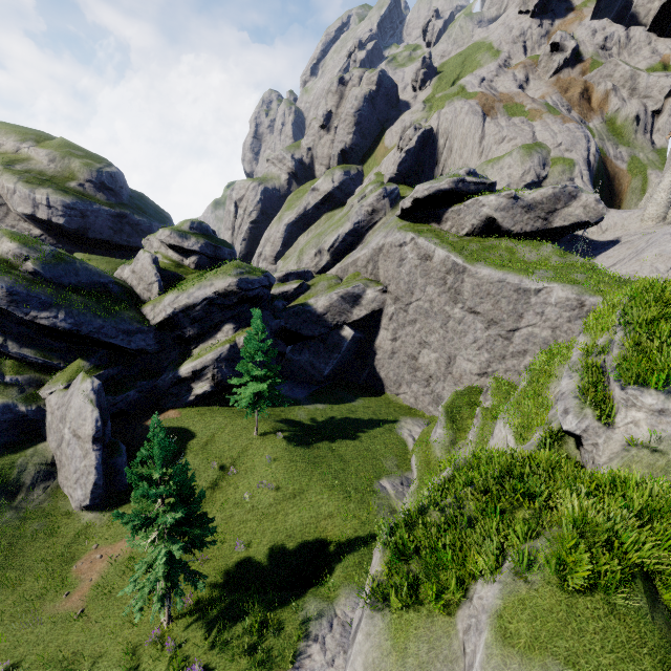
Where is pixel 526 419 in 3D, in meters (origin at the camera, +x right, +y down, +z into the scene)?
(10.19, 4.49, 17.86)

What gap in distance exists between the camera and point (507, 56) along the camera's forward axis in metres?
64.4

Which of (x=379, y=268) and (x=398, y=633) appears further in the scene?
(x=379, y=268)

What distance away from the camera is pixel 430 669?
316 inches

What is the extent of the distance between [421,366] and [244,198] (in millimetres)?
52492

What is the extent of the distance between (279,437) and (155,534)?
13.4 meters

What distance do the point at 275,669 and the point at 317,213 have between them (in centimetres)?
6366

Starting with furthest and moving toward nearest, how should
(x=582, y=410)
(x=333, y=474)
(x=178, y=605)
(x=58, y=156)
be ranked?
(x=58, y=156) → (x=333, y=474) → (x=178, y=605) → (x=582, y=410)

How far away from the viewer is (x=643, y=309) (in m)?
13.2

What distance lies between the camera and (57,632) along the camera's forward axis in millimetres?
16781

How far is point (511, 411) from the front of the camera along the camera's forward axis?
63.9ft

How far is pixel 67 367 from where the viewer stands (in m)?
28.5

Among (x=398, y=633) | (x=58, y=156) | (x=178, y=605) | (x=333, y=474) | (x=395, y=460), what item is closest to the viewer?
(x=398, y=633)

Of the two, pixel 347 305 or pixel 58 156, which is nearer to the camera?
pixel 347 305

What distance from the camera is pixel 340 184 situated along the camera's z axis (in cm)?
6369

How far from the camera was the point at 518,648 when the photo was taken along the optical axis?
22.7 feet

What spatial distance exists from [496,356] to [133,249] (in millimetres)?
52763

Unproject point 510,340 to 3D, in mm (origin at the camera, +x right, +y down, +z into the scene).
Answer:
(13780, 372, 26484)

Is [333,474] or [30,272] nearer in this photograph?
[333,474]

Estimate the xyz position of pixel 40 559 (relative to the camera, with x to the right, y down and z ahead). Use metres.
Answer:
(-17.96, 13.63, 20.42)

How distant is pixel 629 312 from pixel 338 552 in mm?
18507

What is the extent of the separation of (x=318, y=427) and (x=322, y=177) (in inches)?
2001

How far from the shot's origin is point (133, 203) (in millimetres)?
54781
